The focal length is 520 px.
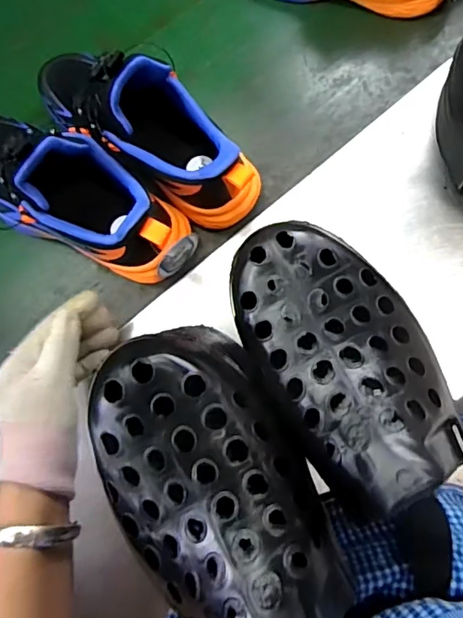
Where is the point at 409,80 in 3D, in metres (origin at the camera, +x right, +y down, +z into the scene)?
(0.184, -0.236, 0.508)

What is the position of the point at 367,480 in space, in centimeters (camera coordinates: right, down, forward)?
(5.5, 6.8, 21.5)

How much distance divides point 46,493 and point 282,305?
218 mm

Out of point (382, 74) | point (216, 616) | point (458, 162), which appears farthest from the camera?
point (382, 74)

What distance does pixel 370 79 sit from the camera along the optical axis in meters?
0.515

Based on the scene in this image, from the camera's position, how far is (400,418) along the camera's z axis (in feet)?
0.738

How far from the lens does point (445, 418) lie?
0.243 metres

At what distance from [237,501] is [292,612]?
0.138 ft

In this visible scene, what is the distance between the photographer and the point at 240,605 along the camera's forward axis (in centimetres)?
20.9

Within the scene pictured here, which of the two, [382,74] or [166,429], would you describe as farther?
[382,74]

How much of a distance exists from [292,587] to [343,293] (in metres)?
0.125

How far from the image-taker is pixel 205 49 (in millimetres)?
534

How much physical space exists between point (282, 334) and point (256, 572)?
0.097m

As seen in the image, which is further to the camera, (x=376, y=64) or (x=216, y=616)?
(x=376, y=64)

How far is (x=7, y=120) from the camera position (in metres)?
0.496

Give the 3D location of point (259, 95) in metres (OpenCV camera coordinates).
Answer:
(0.029, -0.222, 0.523)

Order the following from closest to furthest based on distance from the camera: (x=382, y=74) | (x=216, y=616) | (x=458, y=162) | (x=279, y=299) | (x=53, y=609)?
(x=216, y=616) < (x=279, y=299) < (x=53, y=609) < (x=458, y=162) < (x=382, y=74)

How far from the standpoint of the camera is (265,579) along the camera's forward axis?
207 millimetres

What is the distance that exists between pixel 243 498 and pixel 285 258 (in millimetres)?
109

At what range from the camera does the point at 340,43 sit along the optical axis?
1.736 ft

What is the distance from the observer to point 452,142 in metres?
0.458

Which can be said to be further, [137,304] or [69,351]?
[137,304]

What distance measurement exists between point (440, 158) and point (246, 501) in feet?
1.261
